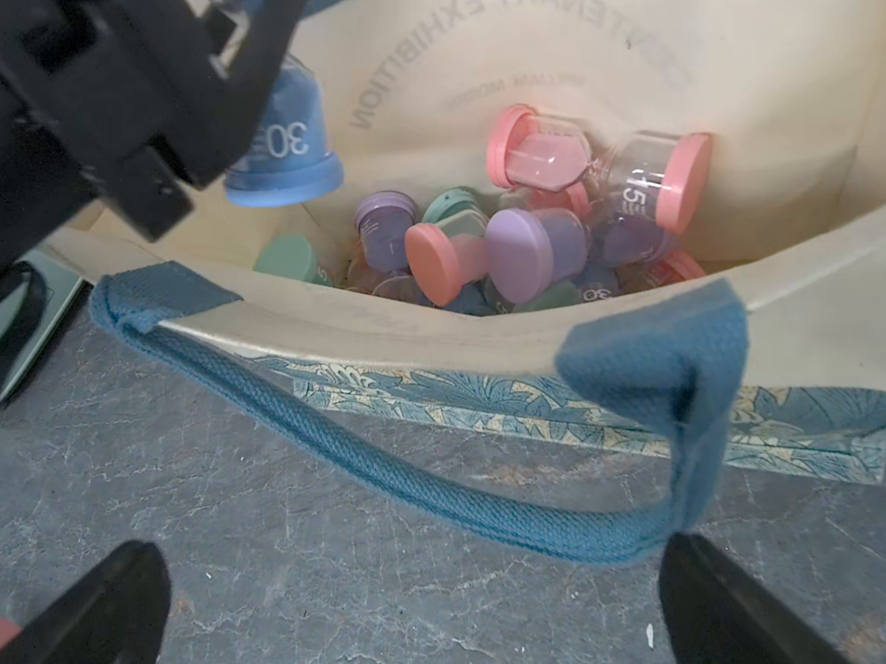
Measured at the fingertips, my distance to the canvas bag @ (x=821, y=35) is twenty-one centimetres.
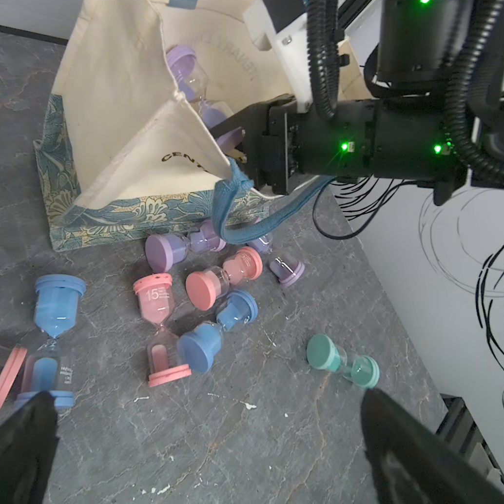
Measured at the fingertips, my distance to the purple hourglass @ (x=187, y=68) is thirty-four centimetres.
